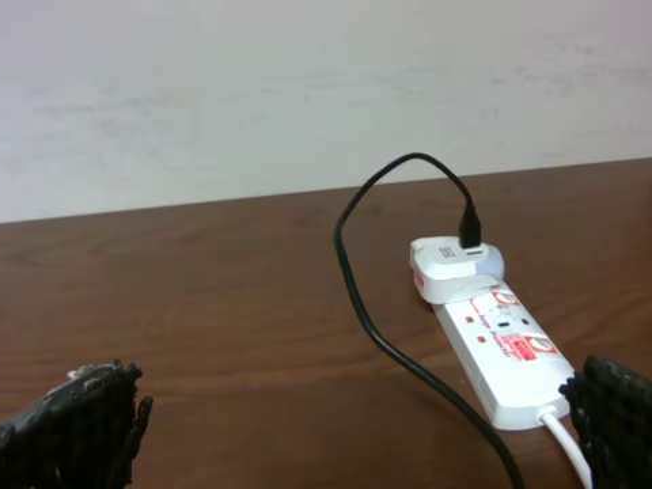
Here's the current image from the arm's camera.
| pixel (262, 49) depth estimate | 539 mm |
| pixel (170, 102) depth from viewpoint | 558 mm |
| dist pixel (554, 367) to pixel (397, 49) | 427 mm |
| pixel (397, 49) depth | 553 mm |
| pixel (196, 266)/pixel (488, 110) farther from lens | Pixel (488, 110) |
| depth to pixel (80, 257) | 524 mm |
